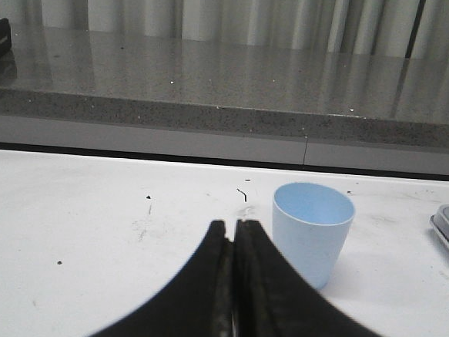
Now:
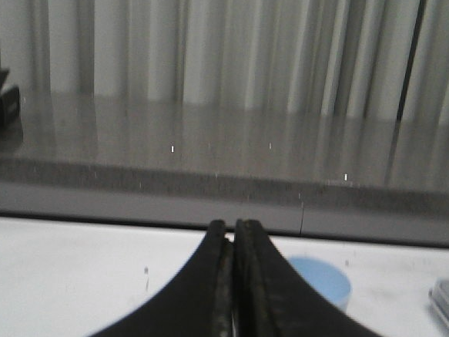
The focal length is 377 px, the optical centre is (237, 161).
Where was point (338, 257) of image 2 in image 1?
[340, 185]
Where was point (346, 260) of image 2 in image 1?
[349, 189]
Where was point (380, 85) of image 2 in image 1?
[390, 20]
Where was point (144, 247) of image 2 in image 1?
[145, 179]
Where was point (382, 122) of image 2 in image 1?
[390, 59]
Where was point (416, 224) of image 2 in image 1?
[421, 156]
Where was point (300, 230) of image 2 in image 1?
[303, 161]
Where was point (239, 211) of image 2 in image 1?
[241, 144]
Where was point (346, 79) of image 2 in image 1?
[355, 13]
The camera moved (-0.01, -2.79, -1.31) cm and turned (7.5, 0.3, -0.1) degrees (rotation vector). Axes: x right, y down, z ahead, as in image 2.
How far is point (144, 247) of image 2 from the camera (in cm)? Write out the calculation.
Match in image 1: (145, 179)
Lens distortion: small
With the camera's turn undone = (145, 179) rotated by (-7.5, -0.3, 0.1) degrees = (141, 229)
Disparity in y = 229 − 247 = -18 px
Pixels from centre = 229 − 161 = 68 px
Depth = (focal length × move down − pixels from centre × move ahead) ÷ disparity = (377 × (-2.79) − 68 × (-1.31)) ÷ (-18) = (-1051.83 − (-89.08)) ÷ (-18) = -962.75 ÷ (-18) = 53.5 cm
